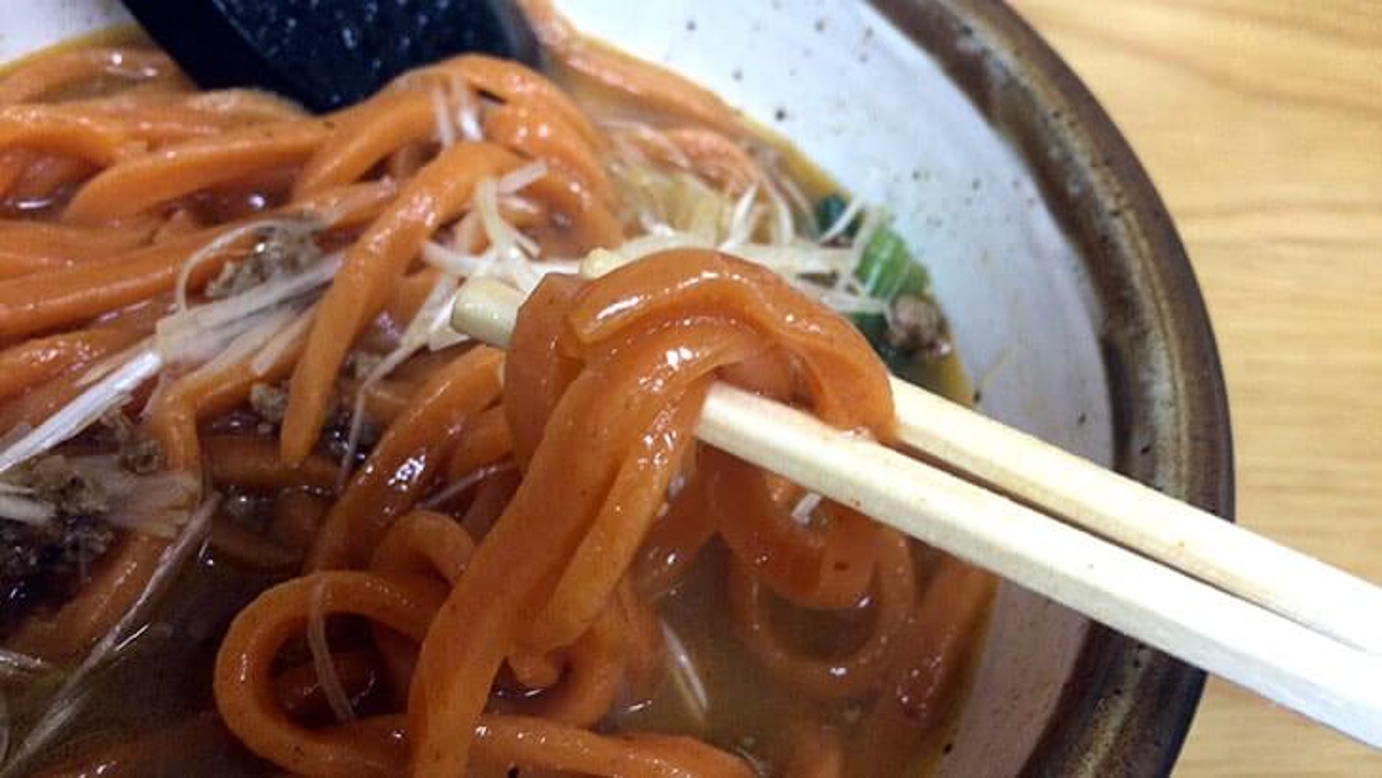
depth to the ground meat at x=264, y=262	25.8cm
